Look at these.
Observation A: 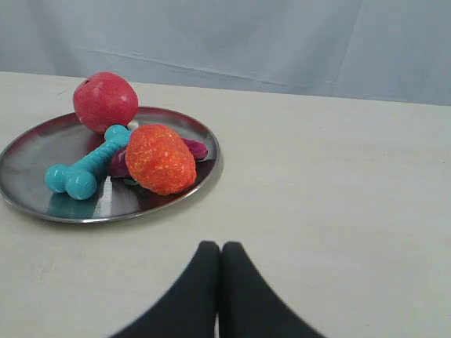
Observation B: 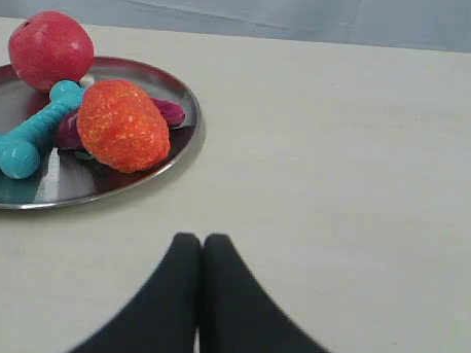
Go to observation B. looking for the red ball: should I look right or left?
left

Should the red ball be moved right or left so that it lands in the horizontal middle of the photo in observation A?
right

